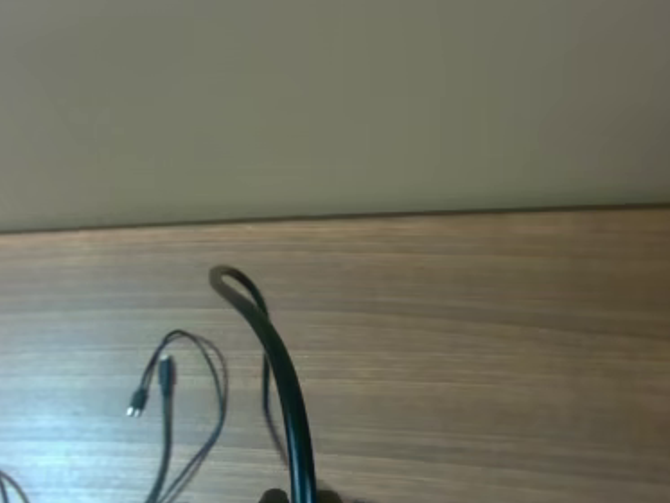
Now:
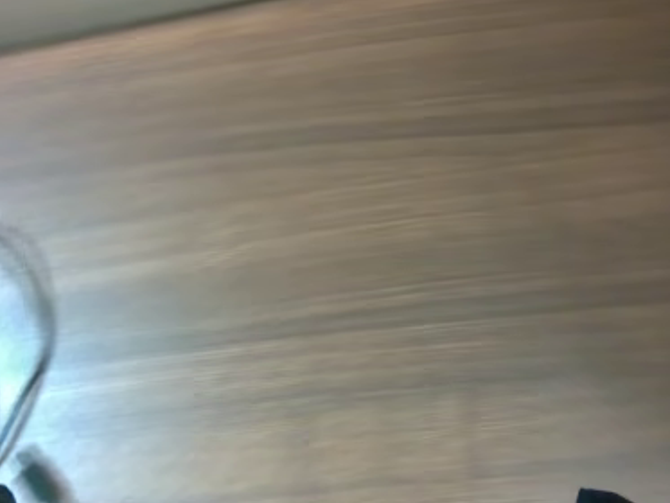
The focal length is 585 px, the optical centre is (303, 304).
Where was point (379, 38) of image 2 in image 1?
[503, 251]
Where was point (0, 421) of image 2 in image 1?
[169, 480]
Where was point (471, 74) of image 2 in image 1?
[571, 286]
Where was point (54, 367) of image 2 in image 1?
[217, 446]
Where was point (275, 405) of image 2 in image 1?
out of view
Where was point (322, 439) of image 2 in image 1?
out of view
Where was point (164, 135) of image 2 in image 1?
[333, 294]
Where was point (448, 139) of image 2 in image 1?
[547, 330]
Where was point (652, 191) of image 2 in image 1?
out of view
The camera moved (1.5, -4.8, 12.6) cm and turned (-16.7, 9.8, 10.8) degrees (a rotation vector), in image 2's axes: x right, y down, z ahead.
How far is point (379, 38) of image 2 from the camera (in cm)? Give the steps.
In image 1: (503, 251)
Lens distortion: small
With the camera's turn undone = (503, 251) rotated by (16.7, -9.8, -10.8) degrees = (377, 46)
Parallax in y = 46 - 38 = 8 px, too small to triangulate
Depth: about 40.0 cm
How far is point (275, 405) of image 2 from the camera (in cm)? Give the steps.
In image 1: out of view, so can't triangulate
Depth: about 38.1 cm
